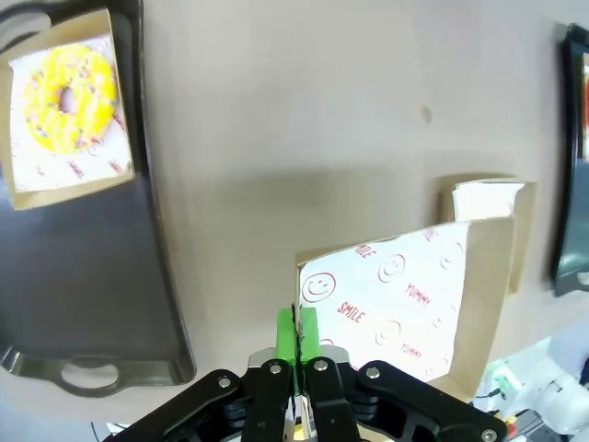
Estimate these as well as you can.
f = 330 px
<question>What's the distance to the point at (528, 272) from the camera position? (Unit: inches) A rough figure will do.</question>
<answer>15</answer>
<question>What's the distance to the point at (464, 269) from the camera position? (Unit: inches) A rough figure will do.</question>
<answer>7</answer>
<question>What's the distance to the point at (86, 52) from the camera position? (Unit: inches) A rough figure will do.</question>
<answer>8</answer>
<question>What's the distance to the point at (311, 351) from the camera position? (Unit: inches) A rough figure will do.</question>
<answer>4</answer>
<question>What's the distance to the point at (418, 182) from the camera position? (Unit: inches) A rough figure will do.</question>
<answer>12</answer>
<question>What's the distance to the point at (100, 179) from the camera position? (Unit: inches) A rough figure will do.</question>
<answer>10</answer>
